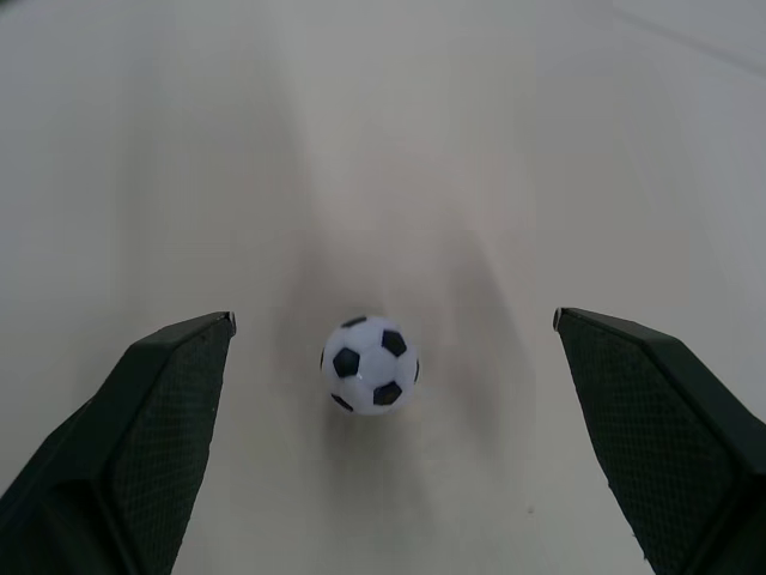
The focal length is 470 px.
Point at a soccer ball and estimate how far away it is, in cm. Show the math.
Pixel: (369, 363)
Endpoints: (354, 317), (386, 412)
Size in the image = √((386 - 354)² + (412 - 317)²) = 100 px
True size ≈ 2.5 cm
Depth = focal length · true size / size in the image = 470 · 2.5 / 100 = 11.8 cm
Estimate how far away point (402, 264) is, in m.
0.140
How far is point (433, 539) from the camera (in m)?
0.107
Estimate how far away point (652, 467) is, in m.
0.069
